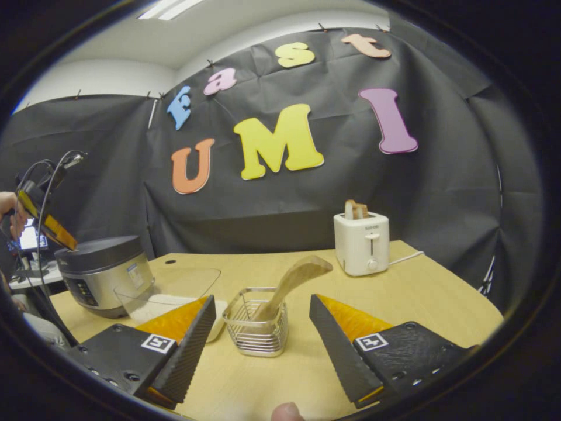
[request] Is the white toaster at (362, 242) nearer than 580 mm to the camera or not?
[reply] yep
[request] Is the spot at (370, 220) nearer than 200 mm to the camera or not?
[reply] nope
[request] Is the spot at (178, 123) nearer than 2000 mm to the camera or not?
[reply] yep
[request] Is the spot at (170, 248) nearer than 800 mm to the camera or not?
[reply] nope
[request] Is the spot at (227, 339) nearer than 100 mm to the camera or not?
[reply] nope
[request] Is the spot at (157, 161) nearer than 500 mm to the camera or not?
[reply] nope
